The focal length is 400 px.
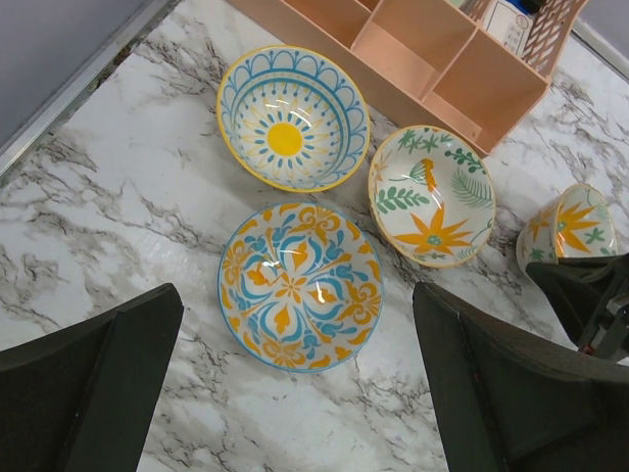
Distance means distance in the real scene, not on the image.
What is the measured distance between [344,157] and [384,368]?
0.600 ft

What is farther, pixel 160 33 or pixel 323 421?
pixel 160 33

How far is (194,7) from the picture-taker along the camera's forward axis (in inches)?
14.40

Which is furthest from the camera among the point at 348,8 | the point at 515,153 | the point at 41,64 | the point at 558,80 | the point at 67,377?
the point at 558,80

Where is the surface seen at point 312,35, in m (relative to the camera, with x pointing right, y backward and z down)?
(-0.001, -0.359, -0.180)

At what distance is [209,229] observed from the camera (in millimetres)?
327

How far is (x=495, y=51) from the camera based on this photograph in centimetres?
34.9

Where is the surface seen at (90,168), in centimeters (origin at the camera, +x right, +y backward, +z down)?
(-17.5, -31.1, -5.3)

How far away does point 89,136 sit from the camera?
0.315 metres

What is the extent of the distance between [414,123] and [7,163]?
34.2 cm

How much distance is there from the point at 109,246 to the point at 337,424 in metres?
0.227

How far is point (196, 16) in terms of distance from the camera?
14.34 inches

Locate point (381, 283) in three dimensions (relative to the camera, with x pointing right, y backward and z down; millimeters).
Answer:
(50, -298, 35)

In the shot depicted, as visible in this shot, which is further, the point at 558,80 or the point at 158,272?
the point at 558,80

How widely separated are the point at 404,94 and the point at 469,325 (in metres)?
0.306

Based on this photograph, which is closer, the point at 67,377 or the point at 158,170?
the point at 67,377

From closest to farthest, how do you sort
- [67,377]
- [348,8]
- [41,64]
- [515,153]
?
[67,377] → [41,64] → [348,8] → [515,153]

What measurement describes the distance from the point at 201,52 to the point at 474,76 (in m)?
0.254

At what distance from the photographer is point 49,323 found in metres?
0.280

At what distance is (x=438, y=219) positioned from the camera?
0.378 metres

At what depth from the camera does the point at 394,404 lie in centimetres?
34.0

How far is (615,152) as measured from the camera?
490mm

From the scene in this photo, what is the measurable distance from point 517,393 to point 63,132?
0.350m
